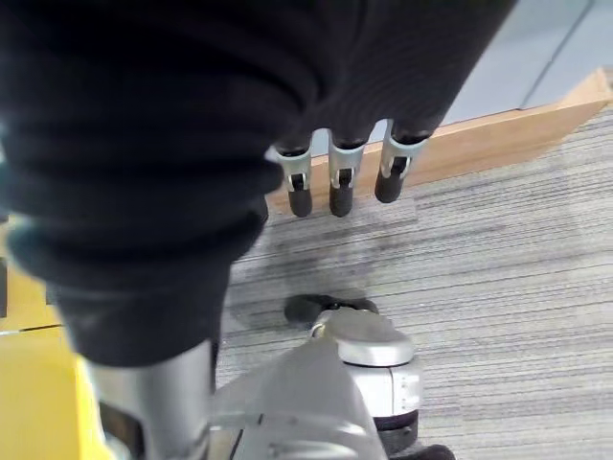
In camera coordinates, the surface at [503, 194] has a depth of 55.5 cm.
The surface at [361, 76] lies at roughly 7.7 cm from the camera.
From the lens, the surface at [23, 399] is about 41.9 cm away.
